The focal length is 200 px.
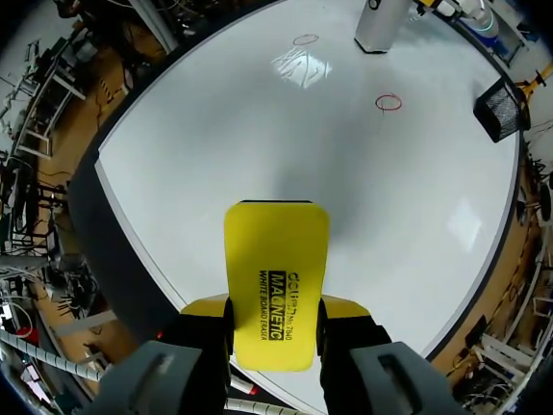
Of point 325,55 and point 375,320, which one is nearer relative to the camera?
point 375,320

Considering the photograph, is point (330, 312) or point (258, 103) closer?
point (330, 312)

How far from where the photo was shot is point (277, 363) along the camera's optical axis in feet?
0.293

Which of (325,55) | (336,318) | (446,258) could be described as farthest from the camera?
(325,55)

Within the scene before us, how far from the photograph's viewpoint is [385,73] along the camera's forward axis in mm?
211

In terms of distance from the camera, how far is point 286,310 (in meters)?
0.090

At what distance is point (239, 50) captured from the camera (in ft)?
0.789

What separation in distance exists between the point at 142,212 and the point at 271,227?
0.216m

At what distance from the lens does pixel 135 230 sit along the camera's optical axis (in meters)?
0.219

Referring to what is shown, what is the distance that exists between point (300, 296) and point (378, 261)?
0.134 m

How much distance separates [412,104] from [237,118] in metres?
0.232

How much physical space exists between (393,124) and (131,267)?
15.08 inches

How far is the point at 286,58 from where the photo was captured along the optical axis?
9.01 inches

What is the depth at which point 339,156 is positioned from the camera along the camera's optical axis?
7.98 inches

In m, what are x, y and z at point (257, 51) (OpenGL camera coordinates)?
(-0.028, 0.233, -0.236)

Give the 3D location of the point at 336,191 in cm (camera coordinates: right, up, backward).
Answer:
(6.0, 1.7, -19.9)

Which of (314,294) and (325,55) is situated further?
(325,55)

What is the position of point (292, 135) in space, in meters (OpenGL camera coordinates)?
(0.018, 0.079, -0.211)

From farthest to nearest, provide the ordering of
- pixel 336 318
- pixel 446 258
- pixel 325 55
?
pixel 325 55 > pixel 446 258 > pixel 336 318

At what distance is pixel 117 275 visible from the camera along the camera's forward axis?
21.5cm

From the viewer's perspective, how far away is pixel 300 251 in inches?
3.47

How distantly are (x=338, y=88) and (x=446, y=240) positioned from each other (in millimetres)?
229

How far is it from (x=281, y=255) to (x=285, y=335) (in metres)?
0.045
